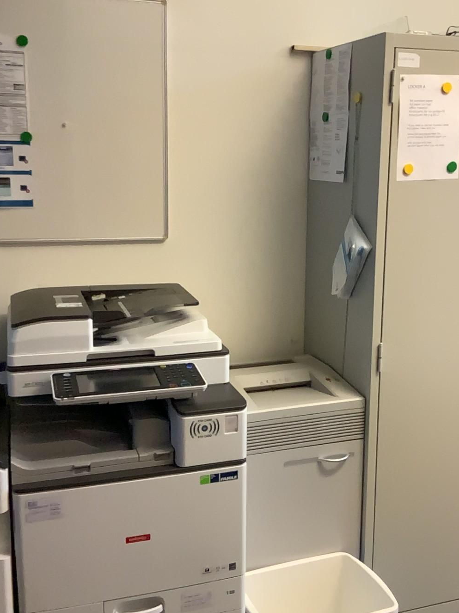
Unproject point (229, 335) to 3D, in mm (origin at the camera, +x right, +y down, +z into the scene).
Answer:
(3, 103, 2643)

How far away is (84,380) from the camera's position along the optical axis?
1892 millimetres

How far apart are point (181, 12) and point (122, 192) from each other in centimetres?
60

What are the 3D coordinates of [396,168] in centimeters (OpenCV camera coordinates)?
(49, -40, 214)

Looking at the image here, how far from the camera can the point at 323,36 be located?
8.26 feet

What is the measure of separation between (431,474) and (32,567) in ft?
4.19

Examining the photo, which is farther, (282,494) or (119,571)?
(282,494)

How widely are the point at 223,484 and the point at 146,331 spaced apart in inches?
18.0

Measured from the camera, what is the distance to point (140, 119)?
2.36 metres

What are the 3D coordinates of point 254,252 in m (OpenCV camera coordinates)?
(0.09, -0.19, 2.60)

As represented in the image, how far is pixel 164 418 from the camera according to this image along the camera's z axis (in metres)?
1.92

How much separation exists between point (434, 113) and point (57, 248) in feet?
4.05

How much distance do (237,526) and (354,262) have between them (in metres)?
0.84

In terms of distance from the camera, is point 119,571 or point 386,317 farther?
point 386,317

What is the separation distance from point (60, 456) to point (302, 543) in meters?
0.87

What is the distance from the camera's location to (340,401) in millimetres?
2239

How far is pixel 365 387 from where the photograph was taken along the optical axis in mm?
2262

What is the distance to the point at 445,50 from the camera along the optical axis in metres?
2.11

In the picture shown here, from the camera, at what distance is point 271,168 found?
2.55 metres

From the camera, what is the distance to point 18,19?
218cm
